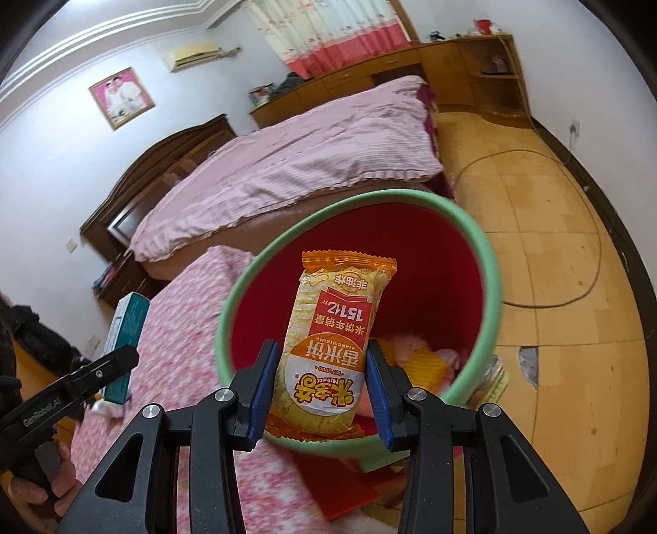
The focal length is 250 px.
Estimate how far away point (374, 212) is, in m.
0.26
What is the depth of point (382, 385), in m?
0.08
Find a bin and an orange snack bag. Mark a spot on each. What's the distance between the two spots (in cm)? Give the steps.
Bin: at (443, 295), depth ≈ 27.3 cm
Orange snack bag: at (320, 375), depth ≈ 10.1 cm
Difference across the image ≈ 14.3 cm
Depth difference = 27.3 - 10.1 = 17.2 cm
Distance = √(difference across the image² + depth difference²) = √(14.3² + 17.2²) = 22.4 cm
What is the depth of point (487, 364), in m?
0.12
